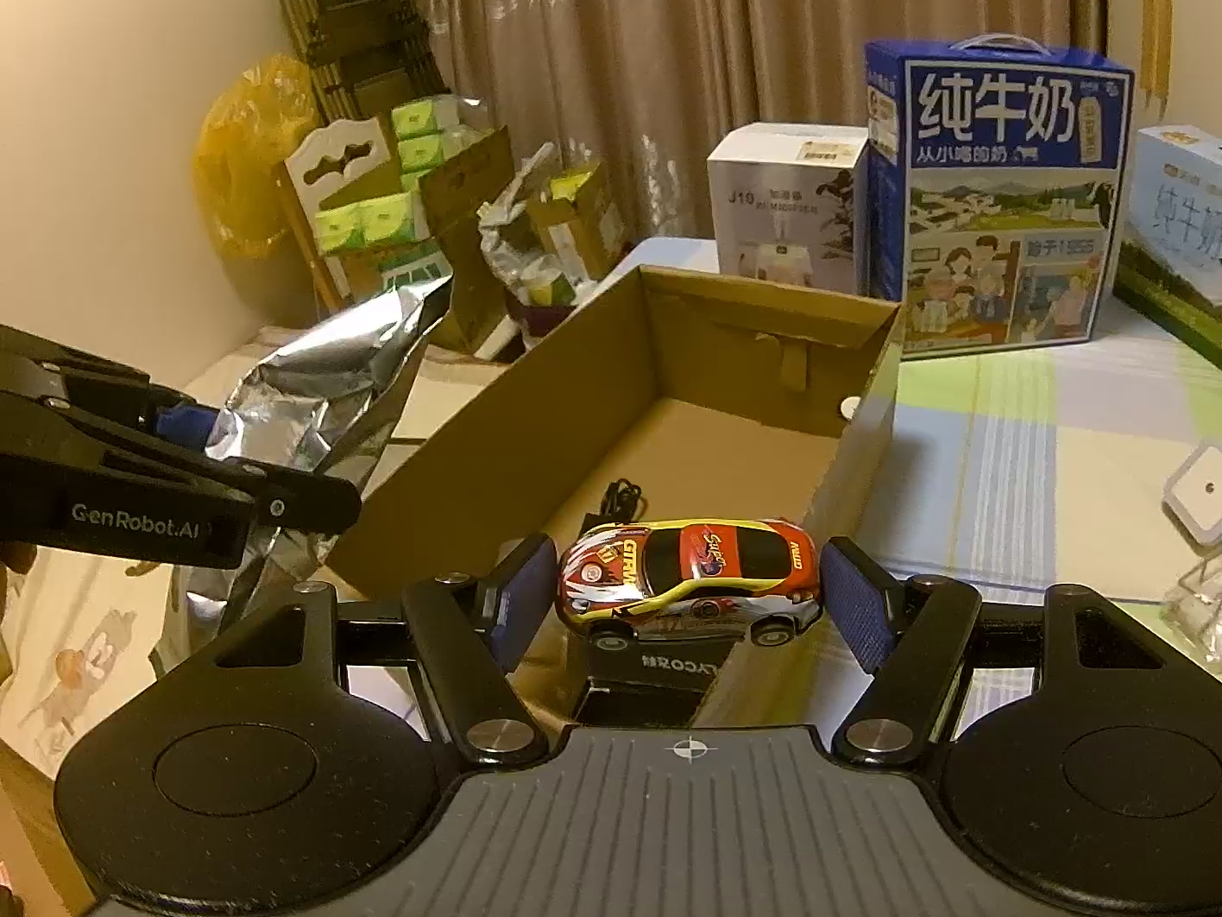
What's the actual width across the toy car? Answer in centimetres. 2.5 centimetres
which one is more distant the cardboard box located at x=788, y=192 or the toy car the cardboard box
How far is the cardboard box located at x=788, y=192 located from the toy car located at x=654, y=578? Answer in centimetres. 46.4 centimetres
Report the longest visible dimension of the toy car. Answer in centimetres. 5.4 centimetres
